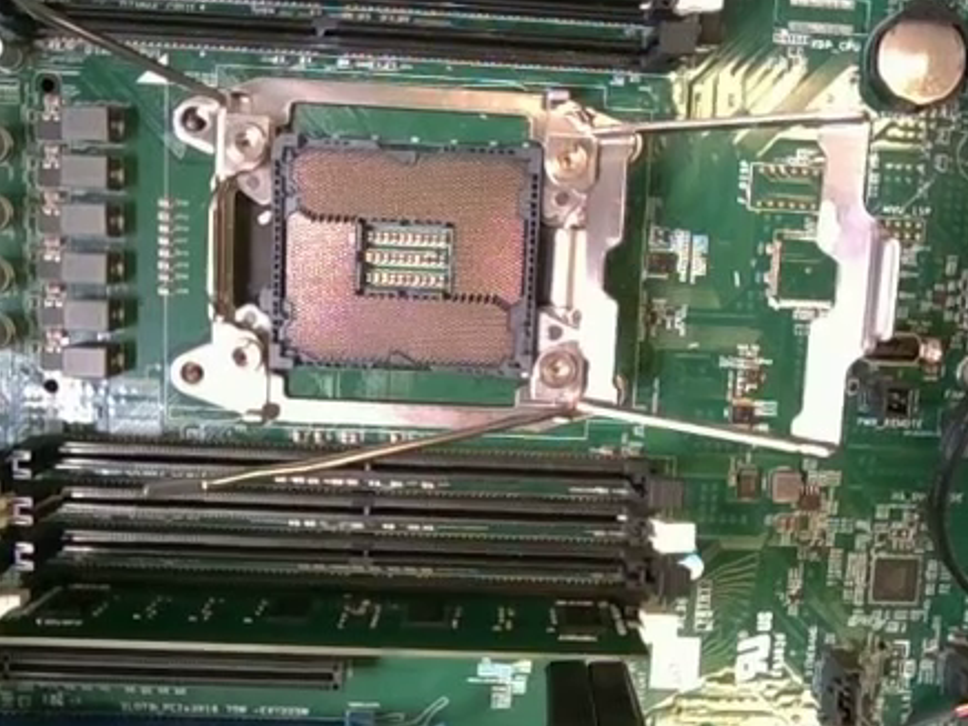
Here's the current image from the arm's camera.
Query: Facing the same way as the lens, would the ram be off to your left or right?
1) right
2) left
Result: 2
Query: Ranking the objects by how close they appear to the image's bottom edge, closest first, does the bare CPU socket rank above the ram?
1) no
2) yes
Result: 1
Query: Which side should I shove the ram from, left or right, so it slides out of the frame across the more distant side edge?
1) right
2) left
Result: 2
